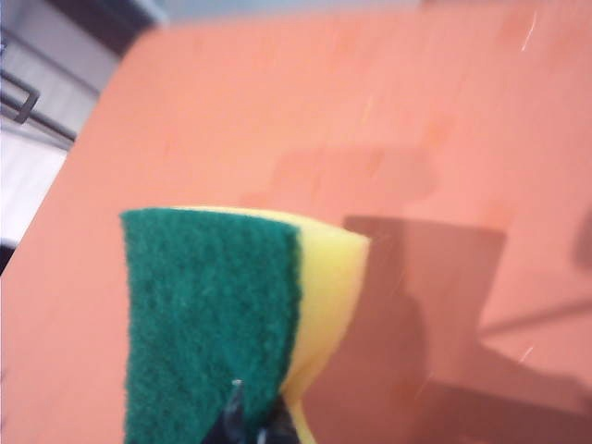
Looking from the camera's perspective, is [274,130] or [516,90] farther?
[274,130]

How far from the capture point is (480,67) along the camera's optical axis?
0.204 m

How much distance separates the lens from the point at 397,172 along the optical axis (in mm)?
208

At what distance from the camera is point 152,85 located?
14.54 inches

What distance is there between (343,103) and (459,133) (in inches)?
2.82

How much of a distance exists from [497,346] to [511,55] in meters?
0.132

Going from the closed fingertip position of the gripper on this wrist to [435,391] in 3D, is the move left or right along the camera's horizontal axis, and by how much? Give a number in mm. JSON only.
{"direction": "right", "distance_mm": 61}

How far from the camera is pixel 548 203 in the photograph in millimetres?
167

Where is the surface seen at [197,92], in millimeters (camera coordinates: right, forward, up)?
(-80, 327, 100)

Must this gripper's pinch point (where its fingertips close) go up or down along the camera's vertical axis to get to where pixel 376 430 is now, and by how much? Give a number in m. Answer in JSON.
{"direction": "down", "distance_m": 0.047}

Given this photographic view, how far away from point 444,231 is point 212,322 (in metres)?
0.121

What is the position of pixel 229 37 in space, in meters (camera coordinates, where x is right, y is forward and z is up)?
(-0.056, 0.330, 0.143)

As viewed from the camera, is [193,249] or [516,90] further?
[516,90]

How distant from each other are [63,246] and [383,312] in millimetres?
284

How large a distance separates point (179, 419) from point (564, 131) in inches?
6.95

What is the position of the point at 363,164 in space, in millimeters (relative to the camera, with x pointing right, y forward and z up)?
(32, 220, 30)

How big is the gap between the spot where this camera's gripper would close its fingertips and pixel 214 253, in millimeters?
32

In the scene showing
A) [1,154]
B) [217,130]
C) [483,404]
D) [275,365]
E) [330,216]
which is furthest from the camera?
[1,154]

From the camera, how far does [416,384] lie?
0.168 m

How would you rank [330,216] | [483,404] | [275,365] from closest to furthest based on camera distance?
1. [275,365]
2. [483,404]
3. [330,216]

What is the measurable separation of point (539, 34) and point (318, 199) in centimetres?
12.9

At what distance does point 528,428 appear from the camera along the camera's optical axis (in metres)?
0.145

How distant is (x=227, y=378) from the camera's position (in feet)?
0.319

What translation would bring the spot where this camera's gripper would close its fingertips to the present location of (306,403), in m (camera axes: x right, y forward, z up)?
(0.011, 0.093, -0.045)

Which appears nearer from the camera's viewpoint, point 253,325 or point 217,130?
point 253,325

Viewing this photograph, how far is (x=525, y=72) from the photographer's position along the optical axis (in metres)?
0.191

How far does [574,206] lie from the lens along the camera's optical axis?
0.161 meters
